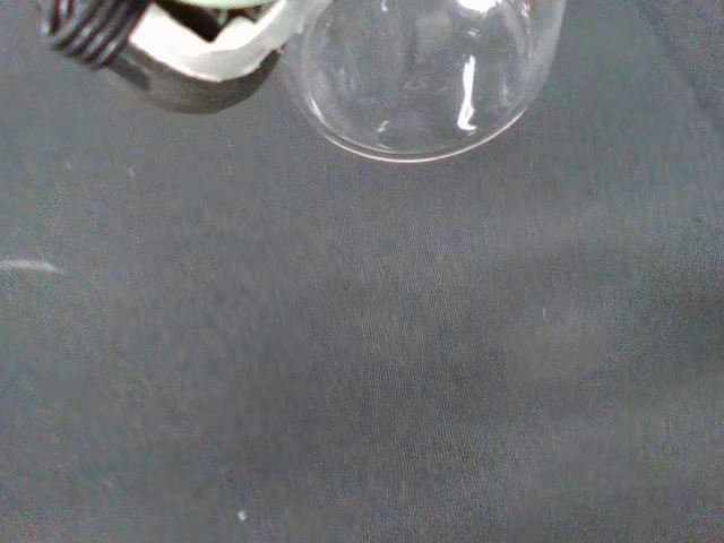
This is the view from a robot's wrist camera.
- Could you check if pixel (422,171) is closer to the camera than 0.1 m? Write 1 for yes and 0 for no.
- 0
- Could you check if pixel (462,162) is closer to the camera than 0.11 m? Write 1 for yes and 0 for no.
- 0
